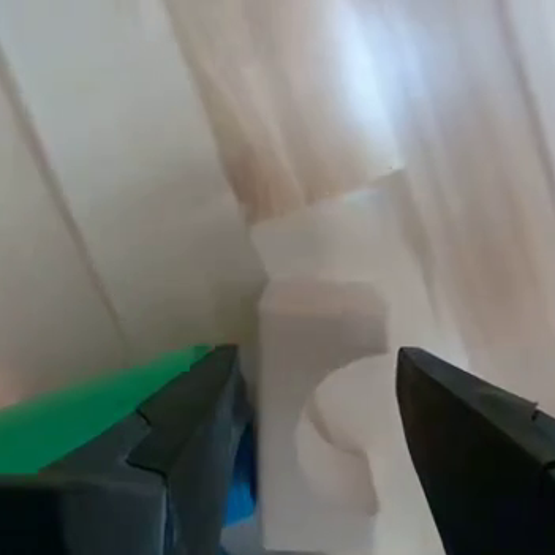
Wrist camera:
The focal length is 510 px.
<question>If a robot asked for the rightmost of the green block @ (84, 415) and the pale arch block @ (328, 389) picked the green block @ (84, 415), did it make a mistake?</question>
<answer>Yes</answer>
<question>If a detector's box slid from the green block @ (84, 415) onto the pale arch block @ (328, 389) by mistake, did it slide right or left?</question>
<answer>Right</answer>
